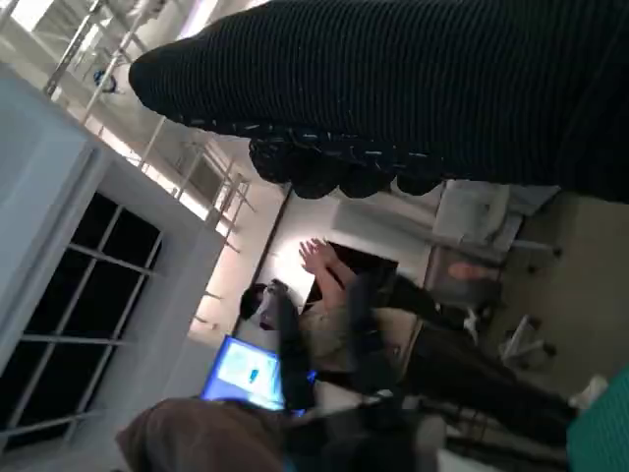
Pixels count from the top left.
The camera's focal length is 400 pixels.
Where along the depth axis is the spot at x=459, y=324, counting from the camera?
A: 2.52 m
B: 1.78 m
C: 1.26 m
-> A
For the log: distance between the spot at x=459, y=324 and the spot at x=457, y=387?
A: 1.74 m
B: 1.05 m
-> B
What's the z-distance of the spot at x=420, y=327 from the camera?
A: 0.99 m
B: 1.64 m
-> B
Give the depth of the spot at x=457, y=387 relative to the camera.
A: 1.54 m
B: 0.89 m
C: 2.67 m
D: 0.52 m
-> A
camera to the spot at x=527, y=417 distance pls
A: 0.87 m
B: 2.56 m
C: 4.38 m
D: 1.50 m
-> D
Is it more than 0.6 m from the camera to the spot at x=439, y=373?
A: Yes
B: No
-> A
